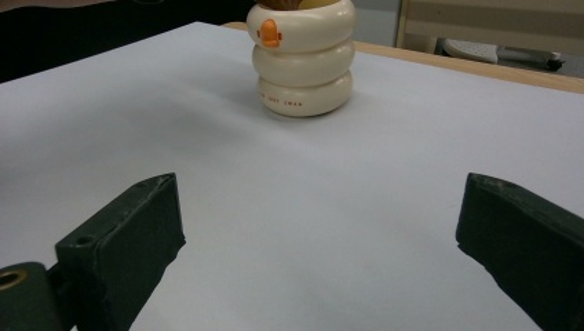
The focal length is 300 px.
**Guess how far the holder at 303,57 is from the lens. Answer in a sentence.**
In camera coordinates, the holder at 303,57 has a depth of 10.3 inches.

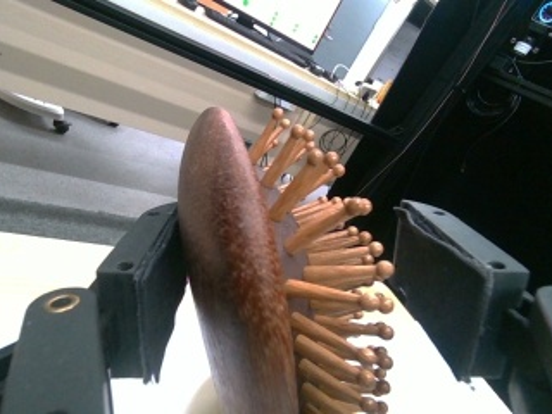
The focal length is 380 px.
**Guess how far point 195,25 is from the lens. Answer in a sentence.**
In camera coordinates, point 195,25 has a depth of 44.2 inches.

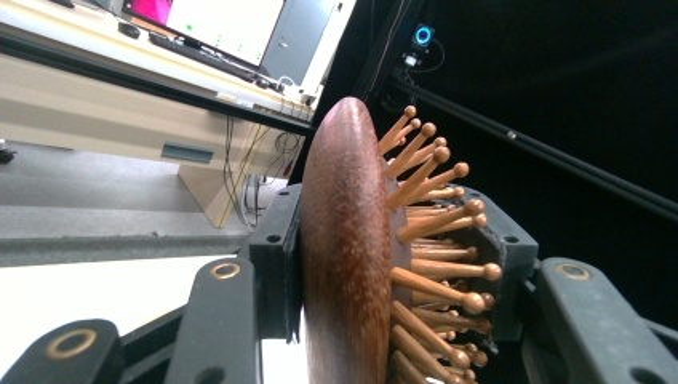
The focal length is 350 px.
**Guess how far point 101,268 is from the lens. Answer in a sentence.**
In camera coordinates, point 101,268 has a depth of 17.7 inches.

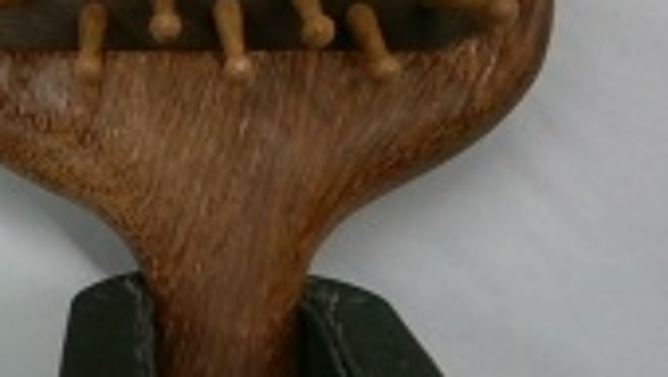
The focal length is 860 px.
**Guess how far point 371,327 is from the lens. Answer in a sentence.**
In camera coordinates, point 371,327 has a depth of 3.3 inches.

